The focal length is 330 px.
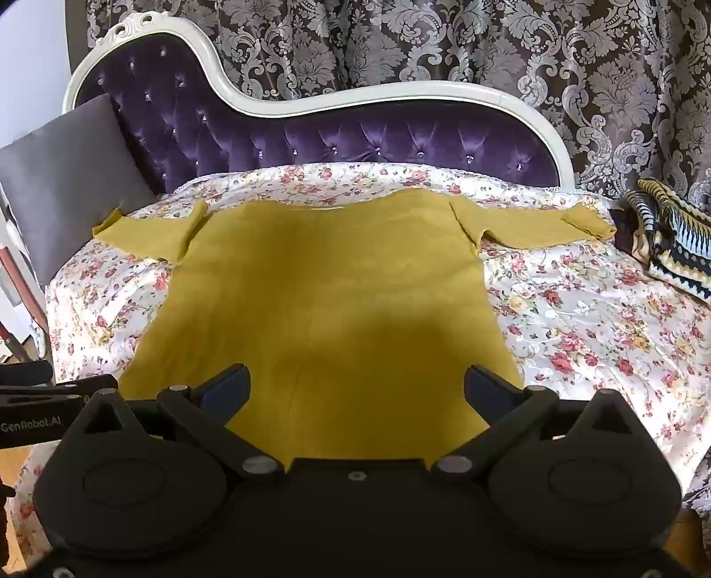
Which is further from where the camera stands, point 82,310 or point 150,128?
point 150,128

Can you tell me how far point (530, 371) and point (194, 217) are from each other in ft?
1.67

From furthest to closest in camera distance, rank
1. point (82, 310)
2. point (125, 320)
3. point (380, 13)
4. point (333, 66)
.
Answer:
point (333, 66)
point (380, 13)
point (82, 310)
point (125, 320)

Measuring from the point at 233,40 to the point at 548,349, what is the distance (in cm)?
84.5

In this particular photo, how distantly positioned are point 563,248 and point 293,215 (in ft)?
1.32

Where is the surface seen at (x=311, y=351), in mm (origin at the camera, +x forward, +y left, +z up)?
(290, 42, -53)

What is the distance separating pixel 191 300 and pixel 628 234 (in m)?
0.66

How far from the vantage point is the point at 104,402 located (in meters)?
0.07

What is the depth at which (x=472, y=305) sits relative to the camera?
0.31 meters

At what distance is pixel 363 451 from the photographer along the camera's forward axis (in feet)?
0.69

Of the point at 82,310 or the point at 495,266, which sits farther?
the point at 82,310

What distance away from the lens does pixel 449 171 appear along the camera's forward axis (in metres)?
0.57

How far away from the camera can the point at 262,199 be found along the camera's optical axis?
21.62 inches

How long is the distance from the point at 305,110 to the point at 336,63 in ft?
0.42

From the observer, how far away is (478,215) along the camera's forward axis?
1.433 ft

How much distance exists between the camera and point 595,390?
23.5 cm

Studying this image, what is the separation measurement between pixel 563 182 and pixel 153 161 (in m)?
0.98

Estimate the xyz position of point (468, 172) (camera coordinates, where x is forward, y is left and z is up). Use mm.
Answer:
(578, -207, 226)

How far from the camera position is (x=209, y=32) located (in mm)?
573

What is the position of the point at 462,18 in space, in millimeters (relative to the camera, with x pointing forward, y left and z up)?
(449, -198, 522)

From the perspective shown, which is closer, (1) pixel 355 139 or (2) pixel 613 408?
(2) pixel 613 408

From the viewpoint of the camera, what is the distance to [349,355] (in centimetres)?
28.1

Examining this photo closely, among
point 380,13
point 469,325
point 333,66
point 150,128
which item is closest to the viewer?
point 469,325
